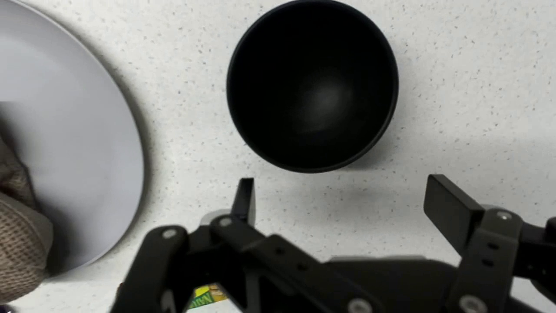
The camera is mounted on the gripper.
What depth does the camera see pixel (329, 280) at?
3.0 in
What depth does the camera see pixel (85, 161) at?
11.6 in
Give me the range from the camera to pixel (294, 198).
12.5 in
Length of the straight line joining pixel (229, 171) and pixel (95, 91)?
5.3 in
Can you tell how far pixel (522, 170) is from the camera?
12.4 in
How far is pixel (187, 32) from where the picture was taken?
10.5 in
Quick sanity check: pixel (95, 91) more than 13 in out from the camera? True or false?
False
What's the 3D distance pixel (294, 198) to pixel (522, 170)?
9.0 in
